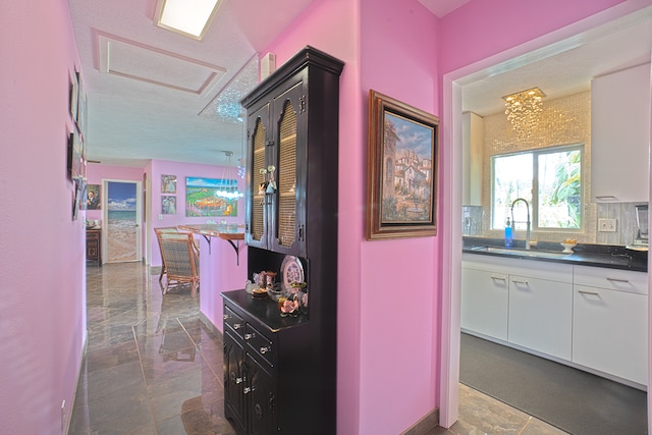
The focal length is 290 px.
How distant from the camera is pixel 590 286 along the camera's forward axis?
2.35 metres

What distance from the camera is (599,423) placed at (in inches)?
72.2

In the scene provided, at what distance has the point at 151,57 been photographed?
2338mm

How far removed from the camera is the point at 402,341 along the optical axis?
5.48 feet

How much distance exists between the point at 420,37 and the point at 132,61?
7.47 ft

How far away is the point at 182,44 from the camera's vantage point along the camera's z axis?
213 centimetres

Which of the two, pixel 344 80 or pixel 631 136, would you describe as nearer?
pixel 344 80

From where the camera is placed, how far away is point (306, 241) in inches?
56.6

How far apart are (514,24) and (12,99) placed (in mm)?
2166

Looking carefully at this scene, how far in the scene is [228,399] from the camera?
6.11ft

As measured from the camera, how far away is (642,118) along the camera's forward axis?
7.66ft

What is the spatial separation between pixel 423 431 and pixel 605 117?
2945 millimetres

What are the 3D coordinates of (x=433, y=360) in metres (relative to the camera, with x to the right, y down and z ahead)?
(0.70, 0.93, 1.89)

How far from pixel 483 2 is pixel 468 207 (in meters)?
2.74

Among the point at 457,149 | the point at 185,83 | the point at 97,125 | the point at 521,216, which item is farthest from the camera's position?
the point at 97,125

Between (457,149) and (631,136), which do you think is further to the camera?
(631,136)

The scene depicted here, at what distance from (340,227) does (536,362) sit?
2450 millimetres

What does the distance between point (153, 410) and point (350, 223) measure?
1912mm

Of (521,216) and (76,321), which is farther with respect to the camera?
(521,216)

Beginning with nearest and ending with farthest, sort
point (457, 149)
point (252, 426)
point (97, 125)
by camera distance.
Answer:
point (252, 426) → point (457, 149) → point (97, 125)

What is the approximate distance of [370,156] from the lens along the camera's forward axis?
1.45 metres

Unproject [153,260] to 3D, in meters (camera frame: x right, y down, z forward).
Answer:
(-4.27, 1.06, 7.17)

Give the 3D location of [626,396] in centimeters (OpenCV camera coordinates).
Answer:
(216, 129, 209)
